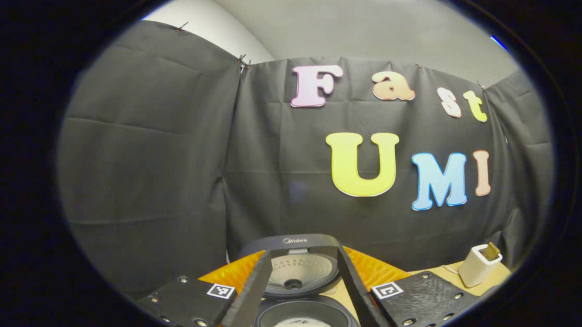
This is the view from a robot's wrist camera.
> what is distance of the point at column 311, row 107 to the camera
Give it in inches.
I'd estimate 32.8 inches.
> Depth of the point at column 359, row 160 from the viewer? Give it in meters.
I'd say 0.715 meters.
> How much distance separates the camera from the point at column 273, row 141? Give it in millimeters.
I'd say 843 millimeters.
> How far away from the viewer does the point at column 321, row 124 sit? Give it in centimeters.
79.8 centimeters.
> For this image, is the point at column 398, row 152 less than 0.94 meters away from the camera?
yes
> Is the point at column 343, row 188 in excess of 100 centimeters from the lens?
no
